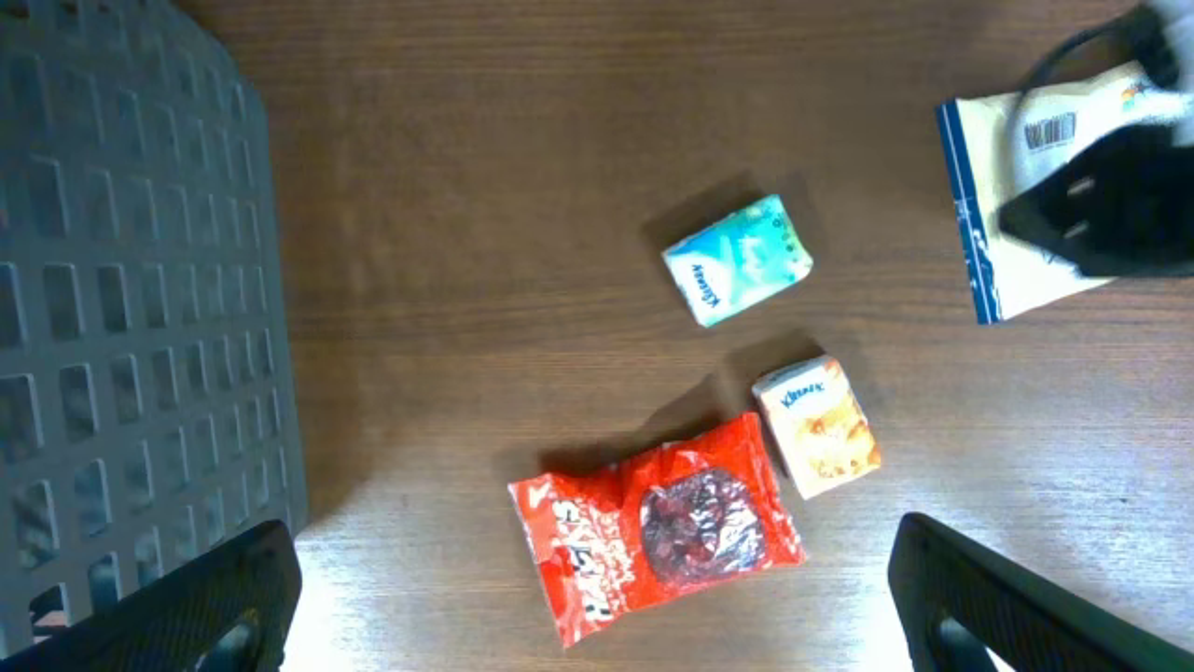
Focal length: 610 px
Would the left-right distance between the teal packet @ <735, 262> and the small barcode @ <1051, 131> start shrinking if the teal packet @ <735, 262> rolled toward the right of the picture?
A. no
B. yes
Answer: B
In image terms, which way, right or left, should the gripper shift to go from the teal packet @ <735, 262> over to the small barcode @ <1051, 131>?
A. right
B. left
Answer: A
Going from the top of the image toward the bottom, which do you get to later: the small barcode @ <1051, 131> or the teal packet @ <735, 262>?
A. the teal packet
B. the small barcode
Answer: A
